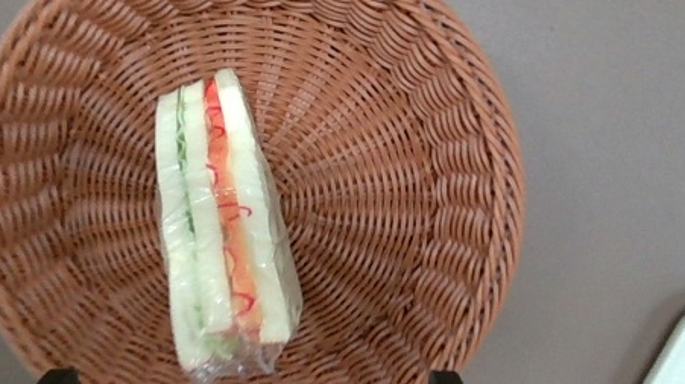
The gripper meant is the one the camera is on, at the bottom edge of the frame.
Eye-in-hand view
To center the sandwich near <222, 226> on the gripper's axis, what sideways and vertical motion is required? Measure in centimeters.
Left by 2.2 centimeters, up by 2.0 centimeters.

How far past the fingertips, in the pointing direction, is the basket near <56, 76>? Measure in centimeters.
16.6 centimeters.

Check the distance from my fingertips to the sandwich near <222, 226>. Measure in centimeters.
10.6 centimeters.

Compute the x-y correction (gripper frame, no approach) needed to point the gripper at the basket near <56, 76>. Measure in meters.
Left by 0.117 meters, up by 0.087 meters.

